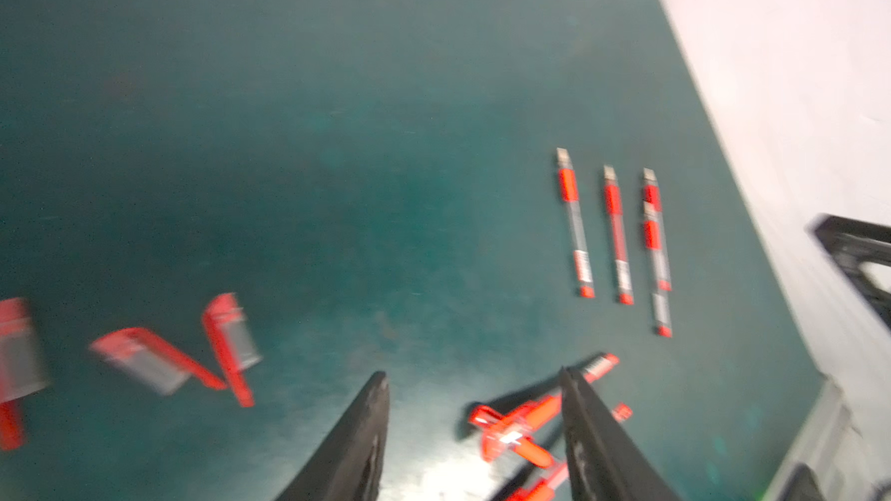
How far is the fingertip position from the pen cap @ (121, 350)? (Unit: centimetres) 16.3 cm
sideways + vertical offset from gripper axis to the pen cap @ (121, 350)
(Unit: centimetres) left: 15.5 cm; down: 3.3 cm
